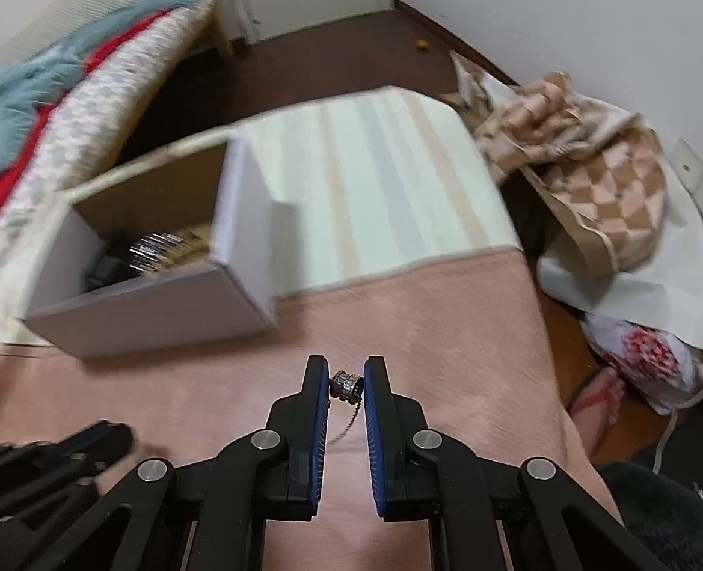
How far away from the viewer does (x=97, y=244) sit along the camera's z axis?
279mm

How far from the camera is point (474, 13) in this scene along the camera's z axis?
1034mm

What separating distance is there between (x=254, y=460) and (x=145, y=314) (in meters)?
0.159

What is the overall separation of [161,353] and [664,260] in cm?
69.2

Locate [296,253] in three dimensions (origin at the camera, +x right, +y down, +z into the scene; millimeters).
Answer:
(-38, -22, 254)

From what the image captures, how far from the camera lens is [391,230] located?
0.248 m

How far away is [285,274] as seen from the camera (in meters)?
0.245

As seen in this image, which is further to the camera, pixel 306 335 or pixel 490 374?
pixel 306 335

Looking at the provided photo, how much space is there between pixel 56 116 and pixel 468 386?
3.011 feet

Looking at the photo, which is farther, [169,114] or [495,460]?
[169,114]

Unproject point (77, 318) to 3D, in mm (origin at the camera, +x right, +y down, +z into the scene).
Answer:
(-170, 22, 185)

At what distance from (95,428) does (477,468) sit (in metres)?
0.193

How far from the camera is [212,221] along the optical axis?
0.288 m

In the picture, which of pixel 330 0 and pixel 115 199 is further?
pixel 330 0

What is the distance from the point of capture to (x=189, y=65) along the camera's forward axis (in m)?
1.855

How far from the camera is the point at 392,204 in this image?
0.262 metres

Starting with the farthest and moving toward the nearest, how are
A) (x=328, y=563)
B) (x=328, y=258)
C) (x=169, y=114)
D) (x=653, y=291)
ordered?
(x=169, y=114) > (x=653, y=291) > (x=328, y=258) > (x=328, y=563)

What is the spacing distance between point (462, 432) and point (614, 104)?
2.700 feet

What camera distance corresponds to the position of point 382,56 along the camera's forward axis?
4.631 ft

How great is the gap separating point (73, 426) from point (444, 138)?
37.4 cm

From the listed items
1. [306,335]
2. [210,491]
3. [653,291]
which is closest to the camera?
[210,491]

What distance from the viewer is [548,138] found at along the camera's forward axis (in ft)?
1.791

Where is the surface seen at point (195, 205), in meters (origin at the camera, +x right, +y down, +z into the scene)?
(-0.126, -0.064, 0.276)
